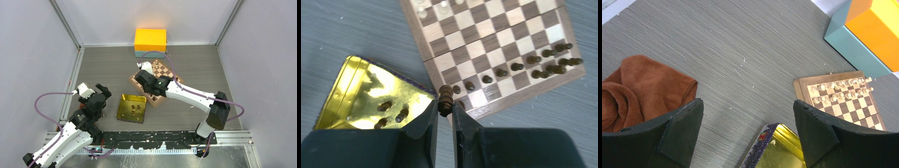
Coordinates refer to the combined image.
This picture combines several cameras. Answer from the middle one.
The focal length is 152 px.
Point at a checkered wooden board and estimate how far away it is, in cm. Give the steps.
Position in the image: (497, 42)
Edge pixels: (425, 66), (566, 12)
Size in pixels = sqrt((566 - 425)^2 + (66 - 12)^2) = 151 px
True size: about 28.5 cm
Depth = focal length * true size / size in pixels = 152 * 28.5 / 151 = 28.7 cm
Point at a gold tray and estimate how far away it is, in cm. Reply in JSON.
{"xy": [339, 91], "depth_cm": 28.1}
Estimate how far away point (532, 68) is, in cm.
29.1
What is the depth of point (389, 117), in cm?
30.9
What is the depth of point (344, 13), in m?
0.291
